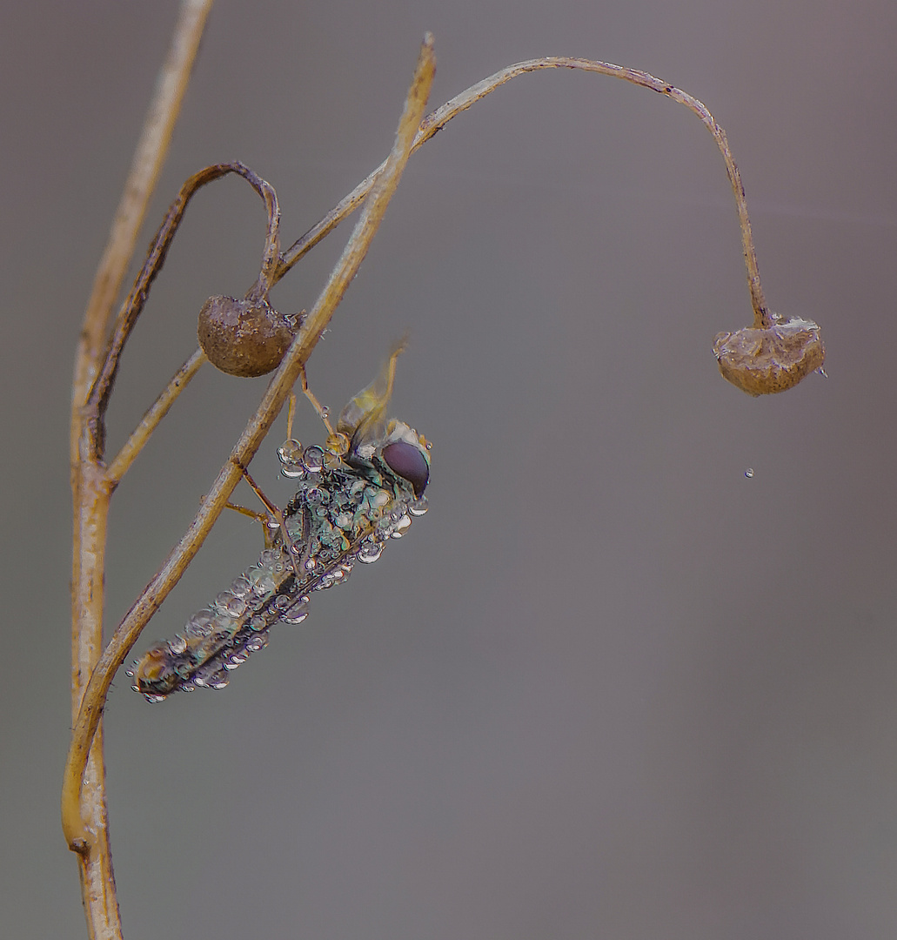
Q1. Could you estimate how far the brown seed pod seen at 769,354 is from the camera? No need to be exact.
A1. 1 inch

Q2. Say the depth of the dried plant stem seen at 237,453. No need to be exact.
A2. 1 inch

